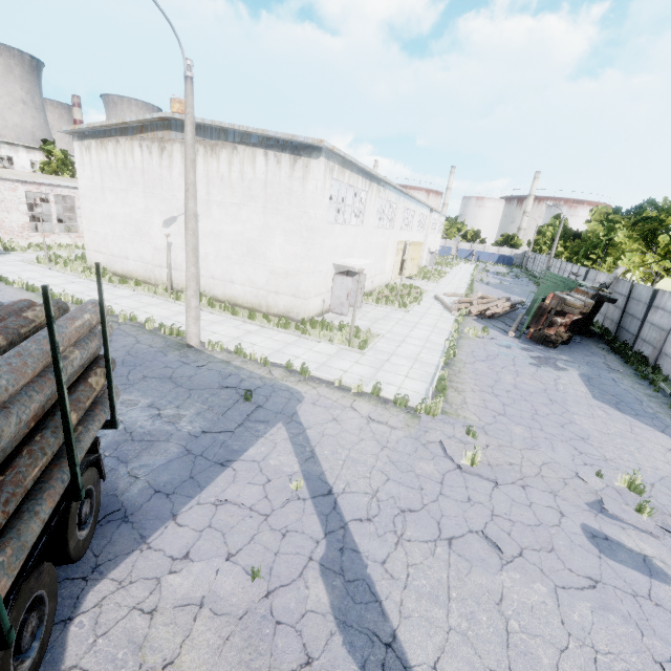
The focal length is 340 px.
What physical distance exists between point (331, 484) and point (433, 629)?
2878 millimetres

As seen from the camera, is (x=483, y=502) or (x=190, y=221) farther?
(x=190, y=221)

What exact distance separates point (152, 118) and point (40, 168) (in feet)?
121

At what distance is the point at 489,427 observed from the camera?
32.2 ft

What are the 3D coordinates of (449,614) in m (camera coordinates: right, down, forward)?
(1.64, 4.04, 4.85)

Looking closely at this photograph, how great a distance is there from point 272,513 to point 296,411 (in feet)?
11.3

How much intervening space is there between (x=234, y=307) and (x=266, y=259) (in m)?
3.08

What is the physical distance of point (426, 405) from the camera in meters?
9.98

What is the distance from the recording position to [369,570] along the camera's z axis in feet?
17.5

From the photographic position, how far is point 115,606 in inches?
175

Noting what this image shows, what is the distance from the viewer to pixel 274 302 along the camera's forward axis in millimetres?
17250

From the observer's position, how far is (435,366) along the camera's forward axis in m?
13.8

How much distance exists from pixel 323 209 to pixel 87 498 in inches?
553

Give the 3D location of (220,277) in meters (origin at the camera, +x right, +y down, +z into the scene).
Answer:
(-6.23, -3.16, 18.20)

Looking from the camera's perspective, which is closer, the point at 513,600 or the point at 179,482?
the point at 513,600

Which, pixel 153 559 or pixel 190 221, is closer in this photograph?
pixel 153 559

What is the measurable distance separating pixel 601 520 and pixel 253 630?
23.1 feet

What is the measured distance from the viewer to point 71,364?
392 cm

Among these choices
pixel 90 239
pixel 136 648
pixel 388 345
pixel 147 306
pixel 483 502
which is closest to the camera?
pixel 136 648

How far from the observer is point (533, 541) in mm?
6191

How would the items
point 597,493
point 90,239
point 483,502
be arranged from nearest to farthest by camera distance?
point 483,502 → point 597,493 → point 90,239

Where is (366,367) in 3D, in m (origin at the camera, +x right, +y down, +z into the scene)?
(1.18, 1.22, 12.80)

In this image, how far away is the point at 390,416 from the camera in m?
9.70
